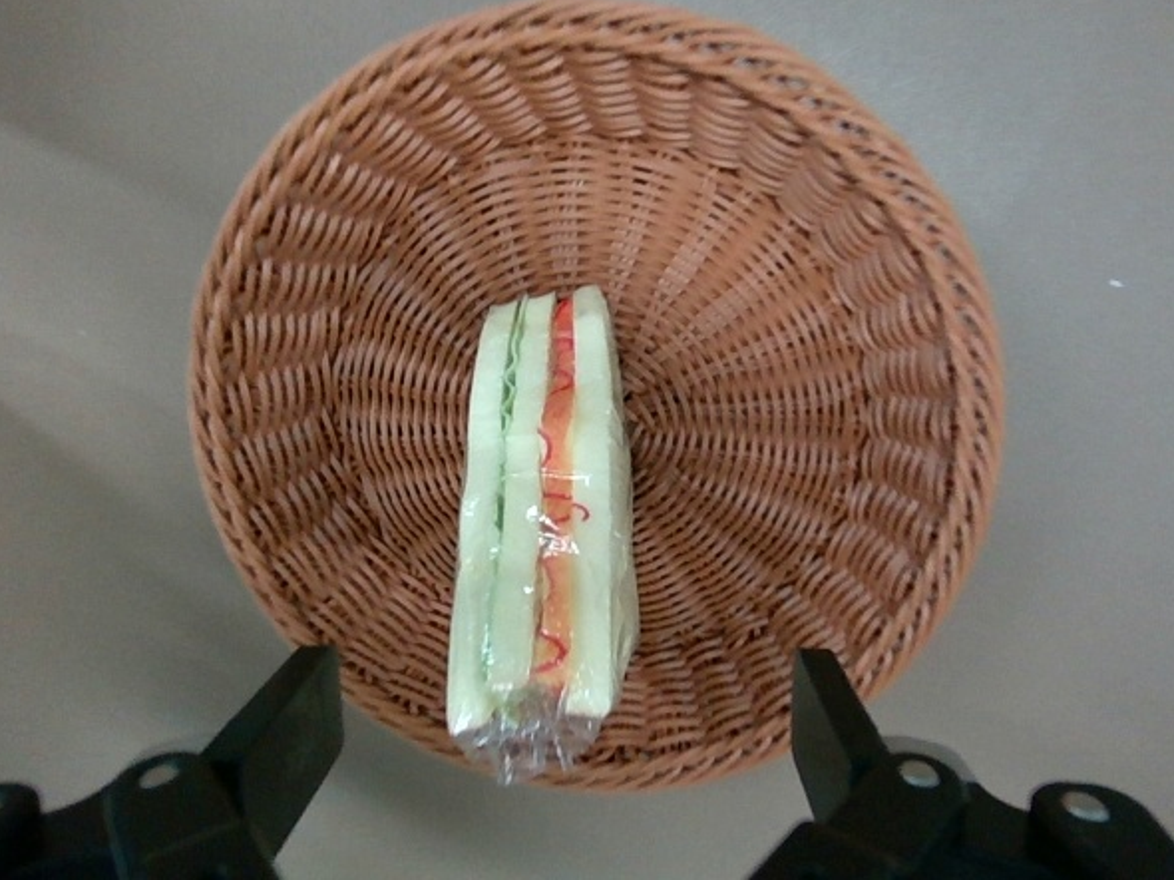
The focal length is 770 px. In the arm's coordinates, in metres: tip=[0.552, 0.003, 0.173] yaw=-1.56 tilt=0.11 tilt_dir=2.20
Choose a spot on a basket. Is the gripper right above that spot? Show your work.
Basket: pixel (784, 365)
Going straight down, the gripper lands at: (614, 517)
Gap right in the image: about 0.059 m
Gap up in the image: about 0.036 m
Image right, in the arm's axes = (cos(yaw), sin(yaw)) = (cos(-1.56), sin(-1.56)) = (0.011, -1.000)
Image up, in the arm's axes = (-sin(yaw), cos(yaw)) = (1.000, 0.011)
Move = gap right * image right + gap up * image up = 0.059 * (0.011, -1.000) + 0.036 * (1.000, 0.011) = (0.037, -0.059) m
Target = tip + move = (0.552, 0.003) + (0.037, -0.059) = (0.589, -0.056) m
Length of the move = sqrt(0.037^2 + (-0.059)^2) = 0.070 m
Lined up (within 0.02 m)? 0.070 >= 0.02, so no
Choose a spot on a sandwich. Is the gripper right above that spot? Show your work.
Sandwich: pixel (546, 524)
Going straight down, the gripper lands at: (614, 517)
Gap right in the image: about -0.021 m
Gap up in the image: about -0.001 m
Image right, in the arm's axes = (cos(yaw), sin(yaw)) = (cos(-1.56), sin(-1.56)) = (0.011, -1.000)
Image up, in the arm's axes = (-sin(yaw), cos(yaw)) = (1.000, 0.011)
Move = gap right * image right + gap up * image up = -0.021 * (0.011, -1.000) + (-0.001) * (1.000, 0.011) = (-0.001, 0.021) m
Target = tip + move = (0.552, 0.003) + (-0.001, 0.021) = (0.551, 0.024) m
Length of the move = sqrt((-0.001)^2 + 0.021^2) = 0.021 m
Lined up (within 0.02 m)? 0.021 >= 0.02, so no
